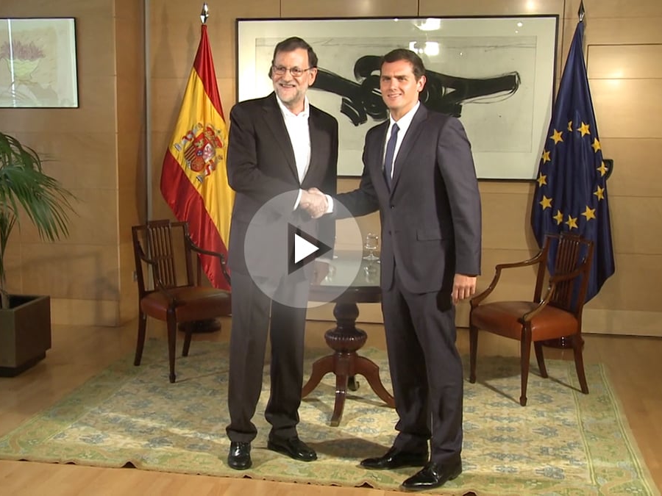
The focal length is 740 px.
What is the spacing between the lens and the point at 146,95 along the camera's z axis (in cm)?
554

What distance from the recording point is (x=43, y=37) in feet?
16.6

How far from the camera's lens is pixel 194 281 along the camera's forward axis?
204 inches

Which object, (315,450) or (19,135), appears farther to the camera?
(19,135)

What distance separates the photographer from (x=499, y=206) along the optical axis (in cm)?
529

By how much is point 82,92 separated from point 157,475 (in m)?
3.11

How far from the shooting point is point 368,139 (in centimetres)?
299

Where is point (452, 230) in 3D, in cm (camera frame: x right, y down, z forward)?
(45, -6, 276)

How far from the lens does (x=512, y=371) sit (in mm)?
4415

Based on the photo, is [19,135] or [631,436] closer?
[631,436]

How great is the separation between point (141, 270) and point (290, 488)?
6.28 feet

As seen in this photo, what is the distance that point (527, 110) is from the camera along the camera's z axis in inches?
204

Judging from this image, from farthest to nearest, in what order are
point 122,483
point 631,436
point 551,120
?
point 551,120, point 631,436, point 122,483

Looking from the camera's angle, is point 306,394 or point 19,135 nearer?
point 306,394

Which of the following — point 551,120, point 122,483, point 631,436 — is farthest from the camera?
point 551,120

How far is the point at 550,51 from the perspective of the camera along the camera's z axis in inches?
201

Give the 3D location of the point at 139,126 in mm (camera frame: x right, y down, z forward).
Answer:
(-1426, -903, 5492)

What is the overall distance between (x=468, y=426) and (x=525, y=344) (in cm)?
59

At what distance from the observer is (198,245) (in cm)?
528

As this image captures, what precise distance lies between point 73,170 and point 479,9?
3033 millimetres

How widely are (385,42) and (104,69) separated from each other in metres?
1.95

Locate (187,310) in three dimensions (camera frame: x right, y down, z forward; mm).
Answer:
(-795, 346, 4089)

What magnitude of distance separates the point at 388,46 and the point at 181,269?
2.25 m
